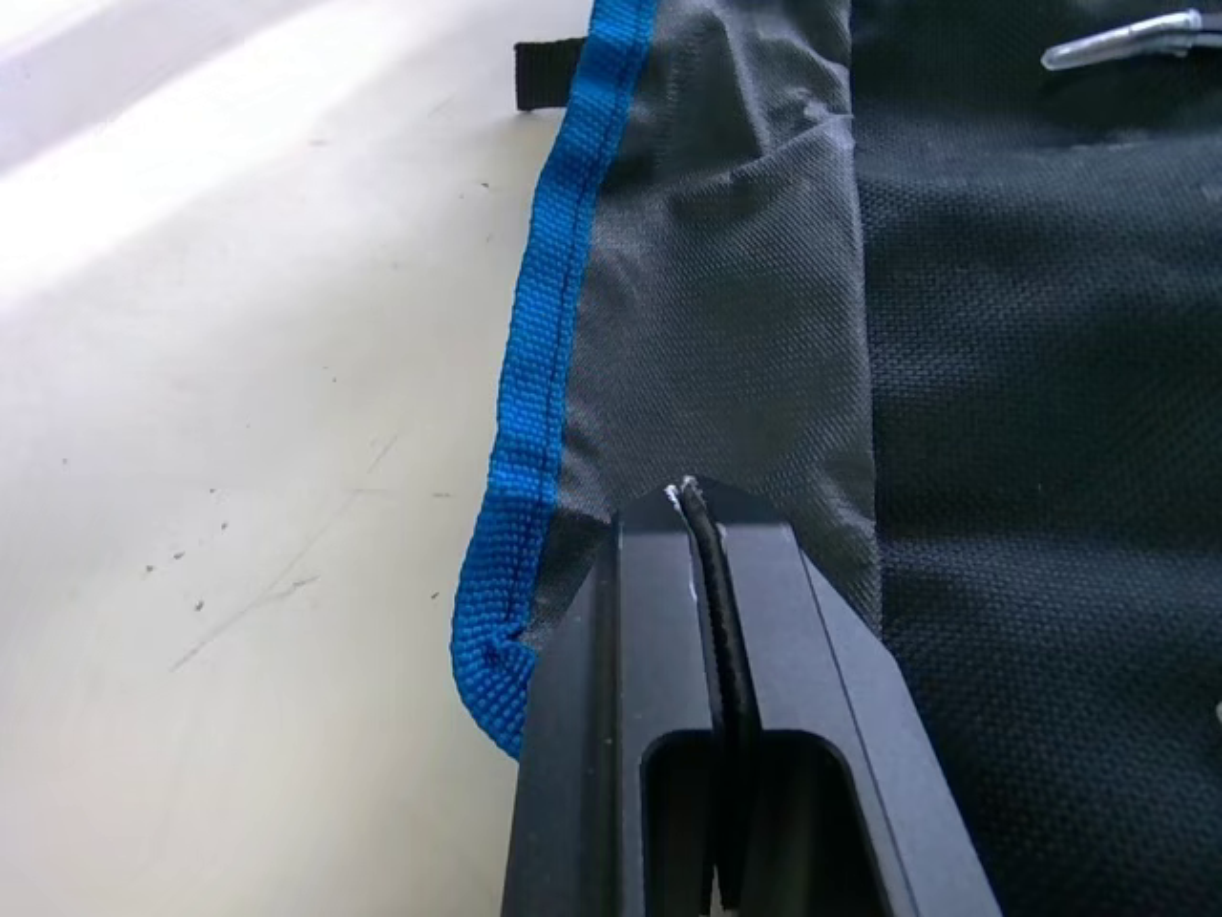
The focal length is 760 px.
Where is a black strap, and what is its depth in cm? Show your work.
Position in the image: (545, 65)
Opposite edges: (548, 43), (551, 106)
Apparent size = sqrt((551 - 548)^2 + (106 - 43)^2) = 63 px
True size ≈ 1.3 cm
Depth = focal length * true size / apparent size = 760 * 1.3 / 63 = 15.7 cm
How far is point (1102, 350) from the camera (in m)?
0.107
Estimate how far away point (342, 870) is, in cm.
9.2
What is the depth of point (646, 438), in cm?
11.4
